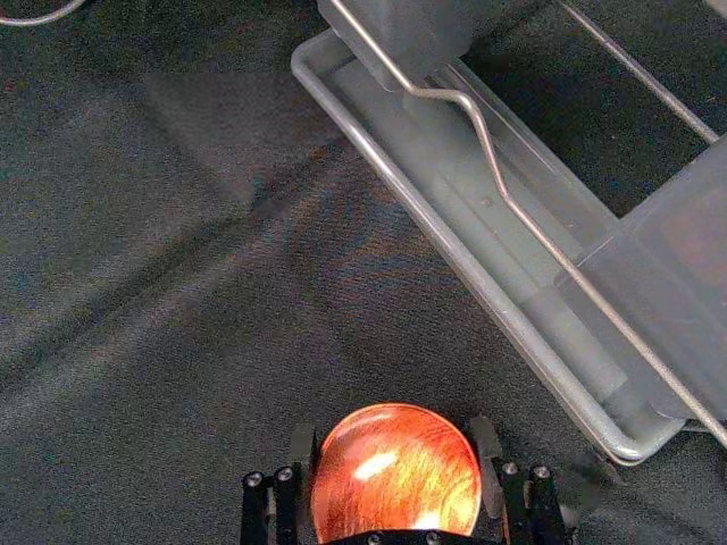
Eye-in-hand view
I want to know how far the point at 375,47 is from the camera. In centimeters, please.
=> 14.7 cm
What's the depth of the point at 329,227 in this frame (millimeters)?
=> 214 mm
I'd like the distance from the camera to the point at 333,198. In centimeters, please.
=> 21.9 cm
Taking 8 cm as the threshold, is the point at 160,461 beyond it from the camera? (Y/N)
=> Y
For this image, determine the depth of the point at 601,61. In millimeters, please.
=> 234 mm
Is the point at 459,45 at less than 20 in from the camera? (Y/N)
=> Y
